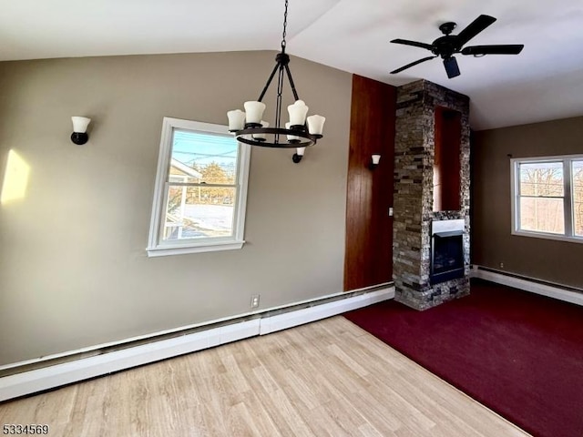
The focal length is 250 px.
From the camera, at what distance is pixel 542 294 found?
4.45 metres

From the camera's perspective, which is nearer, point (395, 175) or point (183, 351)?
point (183, 351)

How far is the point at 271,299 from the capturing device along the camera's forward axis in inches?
124

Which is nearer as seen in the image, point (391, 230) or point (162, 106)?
point (162, 106)

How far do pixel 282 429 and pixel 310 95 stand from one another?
350 cm

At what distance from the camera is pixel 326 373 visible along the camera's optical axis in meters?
2.37

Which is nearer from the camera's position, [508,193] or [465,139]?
[465,139]

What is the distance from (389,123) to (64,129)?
4076mm

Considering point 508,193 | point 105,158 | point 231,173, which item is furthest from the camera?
point 508,193

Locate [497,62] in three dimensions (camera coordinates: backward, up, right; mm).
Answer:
(-3123, 1919, 2534)

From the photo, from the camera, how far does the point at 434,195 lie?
410cm

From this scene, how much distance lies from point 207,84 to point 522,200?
5.87 metres

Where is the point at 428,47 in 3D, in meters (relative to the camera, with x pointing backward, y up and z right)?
(-2.25, 1.51, 1.21)

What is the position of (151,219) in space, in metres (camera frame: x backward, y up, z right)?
(-2.46, -0.01, -1.35)

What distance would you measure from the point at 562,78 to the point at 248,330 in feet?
17.4

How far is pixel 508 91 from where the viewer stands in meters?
3.96

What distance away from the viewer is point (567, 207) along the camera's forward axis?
14.3 ft

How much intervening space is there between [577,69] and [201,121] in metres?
4.72

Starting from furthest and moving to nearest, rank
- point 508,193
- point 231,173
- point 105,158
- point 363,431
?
point 508,193 > point 231,173 > point 105,158 > point 363,431

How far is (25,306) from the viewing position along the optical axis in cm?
206

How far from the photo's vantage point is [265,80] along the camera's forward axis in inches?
118

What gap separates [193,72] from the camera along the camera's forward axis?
8.59ft

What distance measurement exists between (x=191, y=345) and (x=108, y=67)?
273cm
